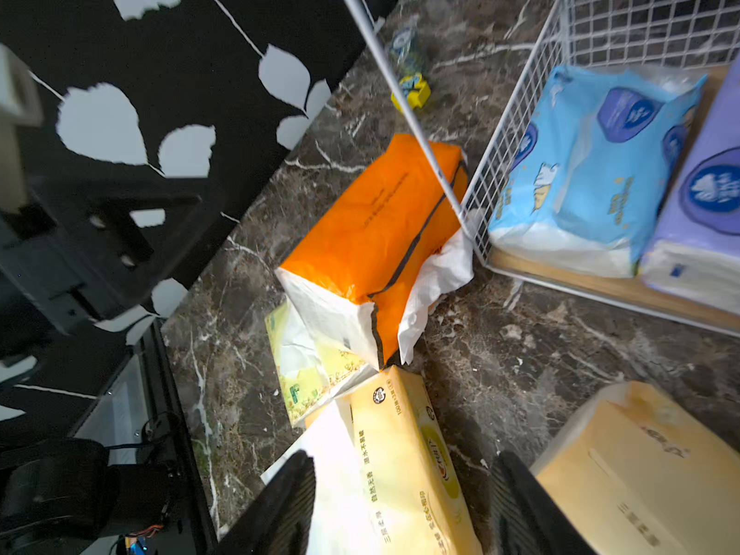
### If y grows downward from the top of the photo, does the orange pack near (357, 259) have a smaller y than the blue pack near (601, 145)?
no

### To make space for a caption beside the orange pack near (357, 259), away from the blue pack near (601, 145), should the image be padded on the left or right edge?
left

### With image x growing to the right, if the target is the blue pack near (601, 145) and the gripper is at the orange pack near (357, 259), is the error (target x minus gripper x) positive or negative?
positive

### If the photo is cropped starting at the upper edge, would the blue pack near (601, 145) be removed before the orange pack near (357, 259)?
yes

